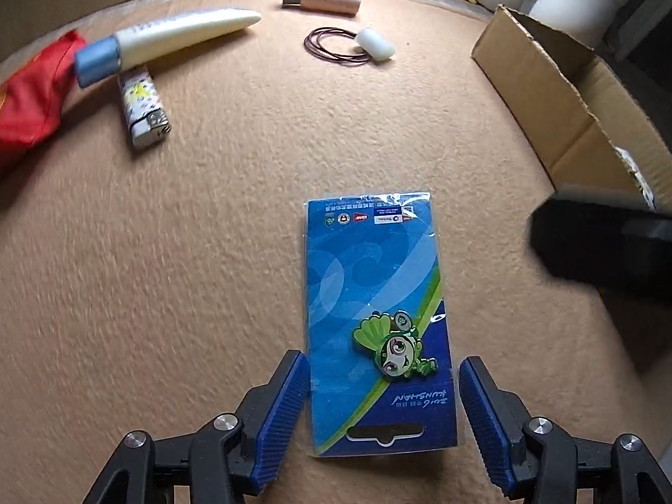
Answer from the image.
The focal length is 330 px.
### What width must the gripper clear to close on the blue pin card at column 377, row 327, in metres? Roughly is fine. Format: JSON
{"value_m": 0.05}

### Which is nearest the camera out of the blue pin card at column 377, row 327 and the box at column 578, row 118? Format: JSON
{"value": "blue pin card"}

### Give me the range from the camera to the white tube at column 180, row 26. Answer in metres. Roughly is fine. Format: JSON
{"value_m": 0.14}

